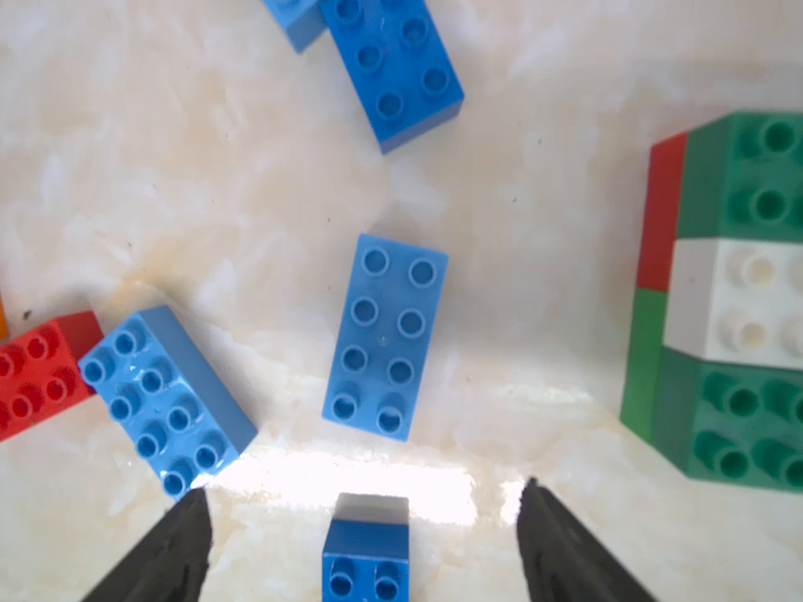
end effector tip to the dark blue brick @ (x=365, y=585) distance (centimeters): 6.8
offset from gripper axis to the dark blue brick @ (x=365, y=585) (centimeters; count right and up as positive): -0.2, -6.4
